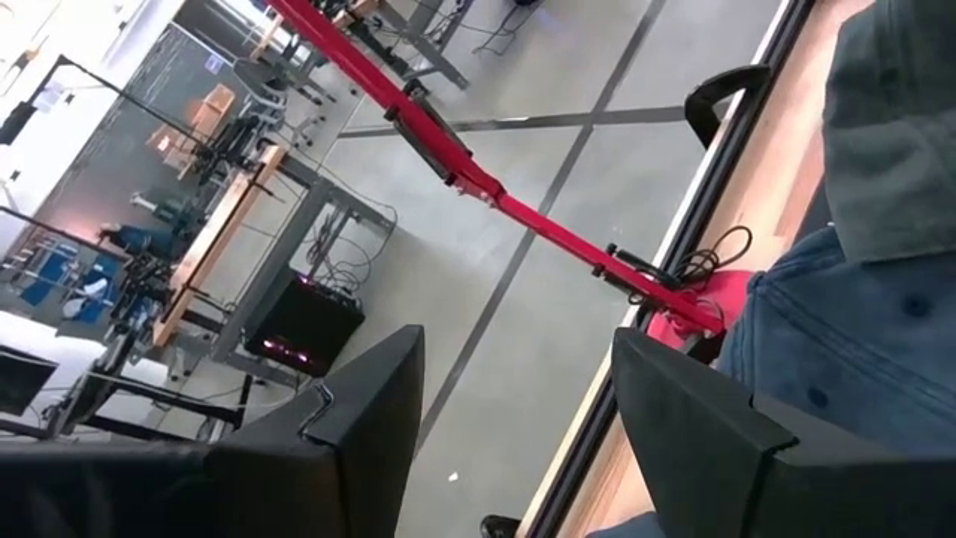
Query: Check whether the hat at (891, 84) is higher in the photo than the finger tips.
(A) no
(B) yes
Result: B
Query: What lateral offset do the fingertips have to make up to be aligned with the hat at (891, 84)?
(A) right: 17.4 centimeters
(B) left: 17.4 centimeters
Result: A
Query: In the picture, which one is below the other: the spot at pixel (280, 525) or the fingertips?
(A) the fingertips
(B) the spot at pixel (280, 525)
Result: B
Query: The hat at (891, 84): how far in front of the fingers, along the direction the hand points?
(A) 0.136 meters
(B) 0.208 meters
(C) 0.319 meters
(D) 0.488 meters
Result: A
